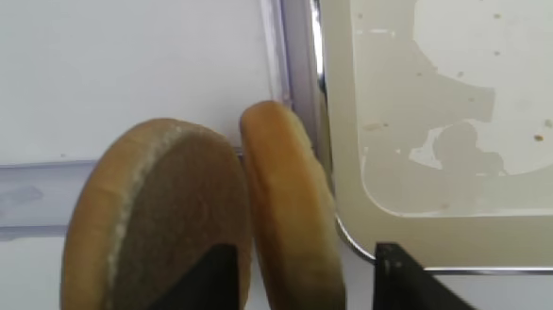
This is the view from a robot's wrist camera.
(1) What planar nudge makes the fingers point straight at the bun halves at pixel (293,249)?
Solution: Jog 0.1 in left and 0.5 in up.
